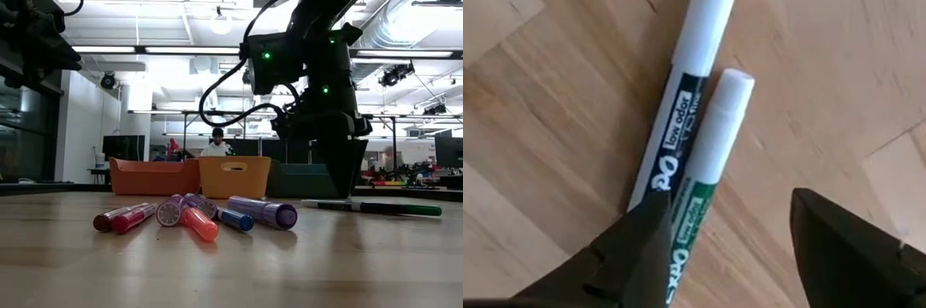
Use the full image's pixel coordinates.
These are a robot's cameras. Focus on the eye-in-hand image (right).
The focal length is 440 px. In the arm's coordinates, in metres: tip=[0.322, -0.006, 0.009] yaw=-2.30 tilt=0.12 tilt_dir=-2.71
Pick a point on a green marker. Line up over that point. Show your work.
Green marker: pixel (707, 160)
Spot straight below the gripper: (726, 179)
Offset right in the picture ≈ -0.006 m
Offset up in the picture ≈ 0.007 m
Picture right, in the arm's axes = (cos(yaw), sin(yaw)) = (cos(-2.30), sin(-2.30)) = (-0.666, -0.746)
Picture up, in the arm's axes = (-sin(yaw), cos(yaw)) = (0.746, -0.666)
Move = offset right * picture right + offset up * picture up = -0.006 * (-0.666, -0.746) + 0.007 * (0.746, -0.666) = (0.009, 0.000) m
Target = tip + move = (0.322, -0.006) + (0.009, 0.000) = (0.331, -0.006) m
Length of the move = sqrt(0.009^2 + 0.000^2) = 0.009 m
Lined up already (within 0.02 m)? 0.009 < 0.02, so yes
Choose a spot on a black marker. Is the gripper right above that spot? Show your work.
Black marker: pixel (690, 80)
Spot straight below the gripper: (726, 179)
Offset right in the picture ≈ -0.010 m
Offset up in the picture ≈ 0.030 m
Picture right, in the arm's axes = (cos(yaw), sin(yaw)) = (cos(-2.30), sin(-2.30)) = (-0.666, -0.746)
Picture up, in the arm's axes = (-sin(yaw), cos(yaw)) = (0.746, -0.666)
Move = offset right * picture right + offset up * picture up = -0.010 * (-0.666, -0.746) + 0.030 * (0.746, -0.666) = (0.029, -0.013) m
Target = tip + move = (0.322, -0.006) + (0.029, -0.013) = (0.351, -0.019) m
Length of the move = sqrt(0.029^2 + (-0.013)^2) = 0.032 m
Lined up (within 0.02 m)? 0.032 >= 0.02, so no
